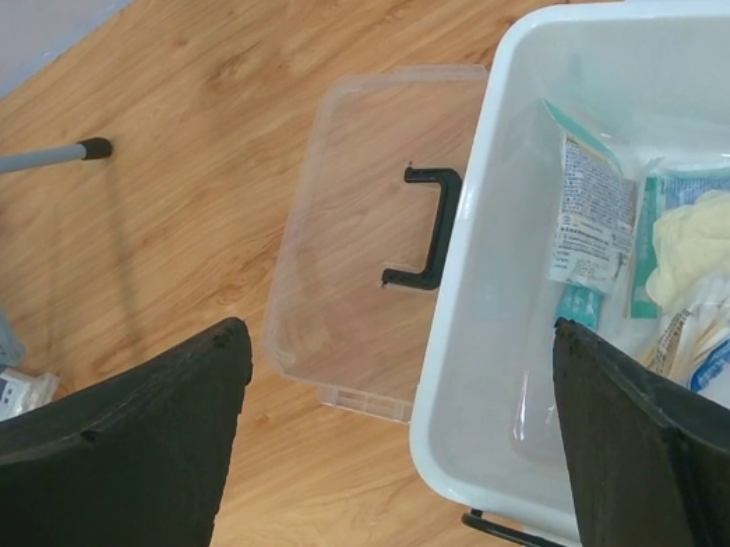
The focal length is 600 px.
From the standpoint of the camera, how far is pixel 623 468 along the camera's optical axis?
9.1 cm

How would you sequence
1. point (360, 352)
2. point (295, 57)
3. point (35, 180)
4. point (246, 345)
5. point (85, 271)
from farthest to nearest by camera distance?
point (35, 180), point (85, 271), point (295, 57), point (360, 352), point (246, 345)

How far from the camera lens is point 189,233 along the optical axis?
1.615ft

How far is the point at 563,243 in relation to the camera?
28.0 centimetres

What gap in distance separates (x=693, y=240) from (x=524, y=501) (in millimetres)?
182

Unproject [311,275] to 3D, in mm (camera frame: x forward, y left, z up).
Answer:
(429, 36, -1)

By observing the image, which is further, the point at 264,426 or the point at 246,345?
the point at 264,426

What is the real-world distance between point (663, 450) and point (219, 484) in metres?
0.092

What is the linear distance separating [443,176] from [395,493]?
19.6 cm

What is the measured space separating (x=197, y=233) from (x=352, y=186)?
13.9cm

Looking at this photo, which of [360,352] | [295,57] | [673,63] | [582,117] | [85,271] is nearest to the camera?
[673,63]

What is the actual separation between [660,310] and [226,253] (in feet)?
1.019

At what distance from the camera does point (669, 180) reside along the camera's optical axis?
0.324 metres

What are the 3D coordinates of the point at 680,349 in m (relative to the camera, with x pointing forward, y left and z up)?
(0.285, -0.157, -0.038)

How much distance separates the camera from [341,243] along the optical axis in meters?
0.424

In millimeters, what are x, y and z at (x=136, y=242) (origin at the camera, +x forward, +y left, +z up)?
(517, 190, 27)

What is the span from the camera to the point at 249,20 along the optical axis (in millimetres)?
522

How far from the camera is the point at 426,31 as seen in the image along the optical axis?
43.5 centimetres

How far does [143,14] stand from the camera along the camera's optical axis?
1.936ft

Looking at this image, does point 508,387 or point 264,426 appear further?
point 264,426

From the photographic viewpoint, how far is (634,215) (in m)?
0.317

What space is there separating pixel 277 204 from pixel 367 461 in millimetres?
200

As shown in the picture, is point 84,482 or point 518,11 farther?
point 518,11
